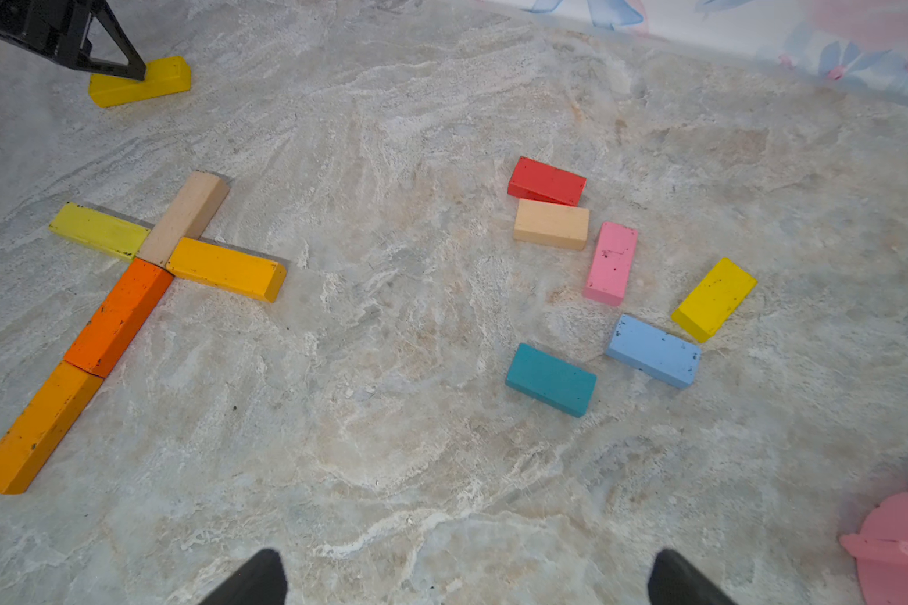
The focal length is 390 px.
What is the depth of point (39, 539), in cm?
26.7
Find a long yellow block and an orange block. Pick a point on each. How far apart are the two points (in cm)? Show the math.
Long yellow block: at (202, 262), depth ≈ 31.8 cm
Orange block: at (106, 337), depth ≈ 29.9 cm
Gap across the image ≈ 8.4 cm
Depth gap = 31.8 - 29.9 = 1.9 cm
Total distance = √(gap across the image² + depth gap²) = √(8.4² + 1.9²) = 8.6 cm
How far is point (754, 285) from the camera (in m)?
0.302
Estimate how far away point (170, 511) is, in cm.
27.1
